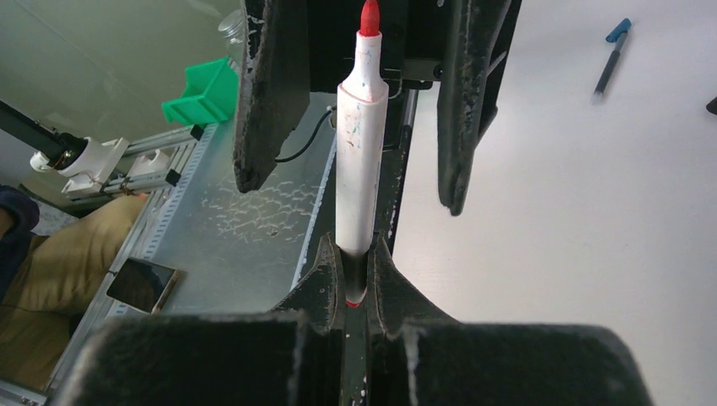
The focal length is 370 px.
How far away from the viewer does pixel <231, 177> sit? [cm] 66.6cm
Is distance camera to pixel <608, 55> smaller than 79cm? Yes
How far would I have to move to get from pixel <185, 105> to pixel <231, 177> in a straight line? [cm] 22.5cm
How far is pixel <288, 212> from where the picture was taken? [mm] 544mm
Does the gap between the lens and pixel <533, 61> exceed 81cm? No
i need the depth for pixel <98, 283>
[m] 0.817m
